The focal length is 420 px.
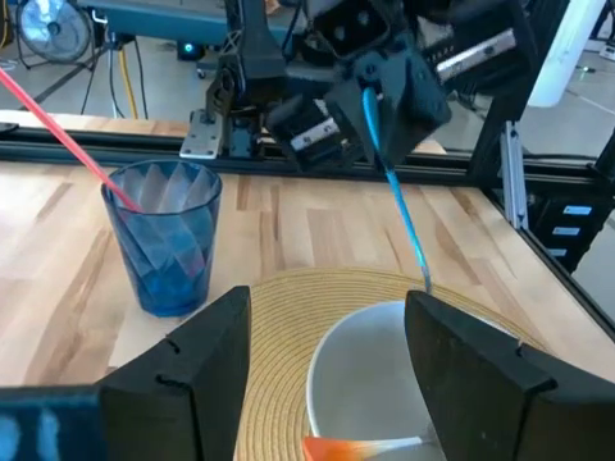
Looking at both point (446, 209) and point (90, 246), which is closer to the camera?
point (90, 246)

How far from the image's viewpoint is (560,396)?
5.8 cm

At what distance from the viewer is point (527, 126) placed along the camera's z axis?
10.241 ft

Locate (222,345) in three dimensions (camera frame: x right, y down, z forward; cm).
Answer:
(-1.5, 2.0, 7.3)

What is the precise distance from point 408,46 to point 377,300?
0.230 meters

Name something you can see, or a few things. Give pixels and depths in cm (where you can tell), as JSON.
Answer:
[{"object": "straw", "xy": [24, 95]}, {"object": "blue-handled fork", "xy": [401, 206]}, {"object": "cup", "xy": [167, 243], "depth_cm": 30.4}]

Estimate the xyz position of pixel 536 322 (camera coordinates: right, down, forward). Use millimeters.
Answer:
(223, 89, 407)

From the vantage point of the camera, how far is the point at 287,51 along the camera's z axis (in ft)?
2.806

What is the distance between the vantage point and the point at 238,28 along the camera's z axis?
1.613ft

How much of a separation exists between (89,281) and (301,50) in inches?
26.72

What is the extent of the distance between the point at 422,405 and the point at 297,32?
77.2 centimetres

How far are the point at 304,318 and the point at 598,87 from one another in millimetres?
5143

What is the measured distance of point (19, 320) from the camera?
0.331 m

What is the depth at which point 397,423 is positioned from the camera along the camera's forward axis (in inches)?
11.55

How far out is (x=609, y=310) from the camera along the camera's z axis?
1.667 meters

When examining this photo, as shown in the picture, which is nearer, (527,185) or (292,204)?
(292,204)

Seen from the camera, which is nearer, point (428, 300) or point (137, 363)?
point (137, 363)

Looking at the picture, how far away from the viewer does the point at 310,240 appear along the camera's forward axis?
475 mm
